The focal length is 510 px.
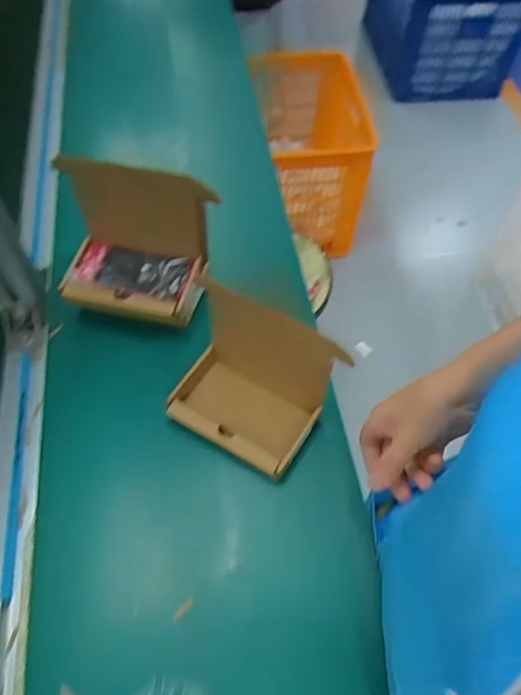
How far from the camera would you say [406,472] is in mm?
437

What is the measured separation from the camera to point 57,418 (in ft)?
1.95

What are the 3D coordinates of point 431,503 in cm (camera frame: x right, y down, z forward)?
(9.5, 8.7, 28.3)

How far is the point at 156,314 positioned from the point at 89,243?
0.407ft

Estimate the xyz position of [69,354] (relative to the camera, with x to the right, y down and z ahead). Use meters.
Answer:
(-0.223, 0.008, 0.596)

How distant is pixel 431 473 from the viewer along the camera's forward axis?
1.403 ft

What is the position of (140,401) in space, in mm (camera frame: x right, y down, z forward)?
(-140, 63, 597)

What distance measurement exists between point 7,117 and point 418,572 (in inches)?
34.09

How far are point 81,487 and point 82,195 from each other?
323 millimetres

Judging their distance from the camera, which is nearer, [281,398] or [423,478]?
[423,478]

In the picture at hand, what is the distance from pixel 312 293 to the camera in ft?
3.54

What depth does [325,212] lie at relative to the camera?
5.675 ft

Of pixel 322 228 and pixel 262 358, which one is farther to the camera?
pixel 322 228

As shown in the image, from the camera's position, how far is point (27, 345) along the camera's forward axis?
0.56 m

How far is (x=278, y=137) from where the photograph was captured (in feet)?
7.16

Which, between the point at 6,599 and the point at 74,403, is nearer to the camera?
the point at 6,599

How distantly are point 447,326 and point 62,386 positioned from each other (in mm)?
1403

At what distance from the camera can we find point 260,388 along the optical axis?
0.52 metres

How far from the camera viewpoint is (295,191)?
1.65 metres

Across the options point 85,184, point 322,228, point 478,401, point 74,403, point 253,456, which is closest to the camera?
point 478,401

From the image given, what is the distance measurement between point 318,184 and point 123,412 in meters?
1.25

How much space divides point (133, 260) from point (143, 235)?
32 millimetres

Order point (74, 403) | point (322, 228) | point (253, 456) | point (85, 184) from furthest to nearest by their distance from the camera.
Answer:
point (322, 228) → point (74, 403) → point (85, 184) → point (253, 456)
